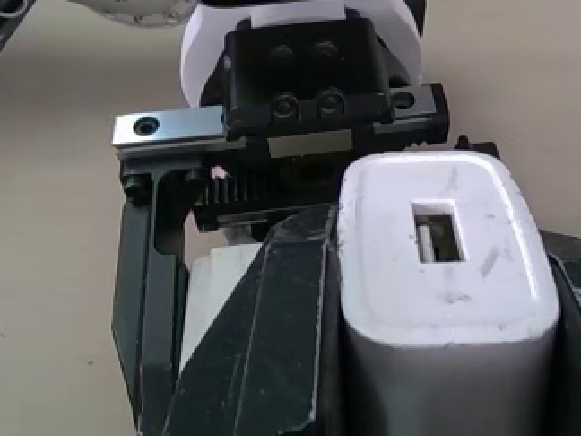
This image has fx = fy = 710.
If I drew a straight line from the surface at (169, 257) to the surface at (260, 262), how long would it be? Measure in m.
=> 0.081m
If I drew a straight line from the surface at (287, 182) to the surface at (391, 239), how long would it be? Measure in m.
=> 0.092m
If I drew a straight line from the surface at (366, 336) to the surface at (325, 52), how long would it be? Measure in m.
=> 0.109m
Quick sanity check: the surface at (287, 182) more than 0.1m out from the camera?
=> yep
Find the difference in distance from the camera, the surface at (277, 94) versus the surface at (366, 336). Measure in m.
=> 0.089m
Taking 0.18m as the threshold, is the surface at (260, 262) beyond it from the camera?
=> nope
Is the surface at (391, 239) more than 0.2m from where the picture was taken?
=> nope
